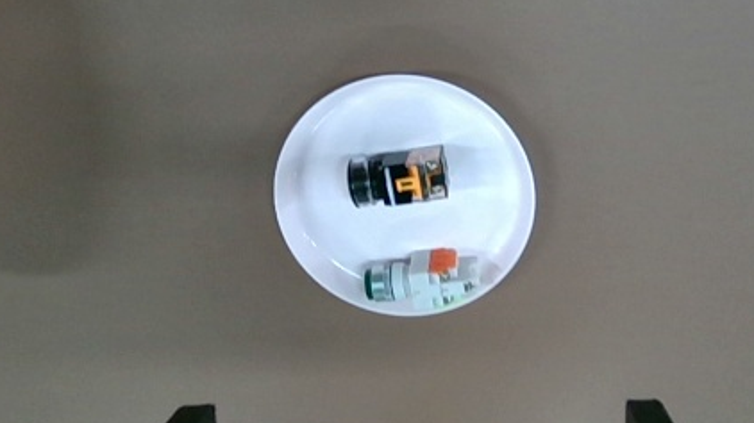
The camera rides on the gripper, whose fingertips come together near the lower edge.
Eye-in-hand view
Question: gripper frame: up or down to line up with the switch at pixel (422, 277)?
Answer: down

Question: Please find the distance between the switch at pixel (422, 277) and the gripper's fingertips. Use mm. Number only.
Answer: 328

